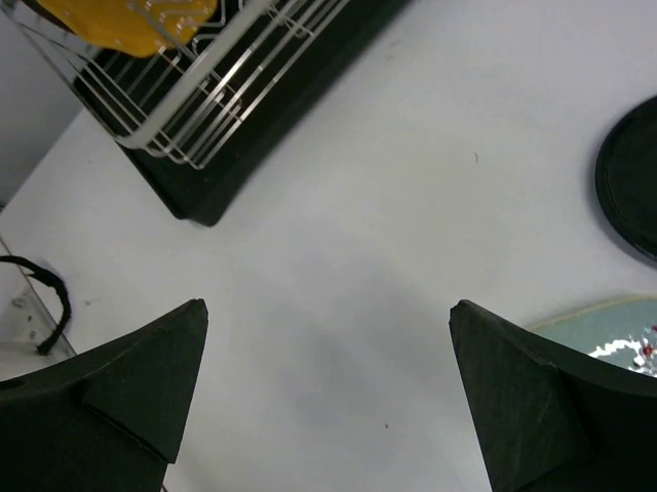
- Please compute the straight-line distance between the table at (339, 206) and the drip mat at (262, 129).
a. 65 mm b. 105 mm
- b. 105 mm
- the worktop at (390, 256) vs the spot at pixel (95, 375), which is further away
a. the spot at pixel (95, 375) b. the worktop at (390, 256)
- b. the worktop at (390, 256)
- Check whether the distance from the camera to the table at (339, 206) is below 790 mm.
a. Yes b. No
- a. Yes
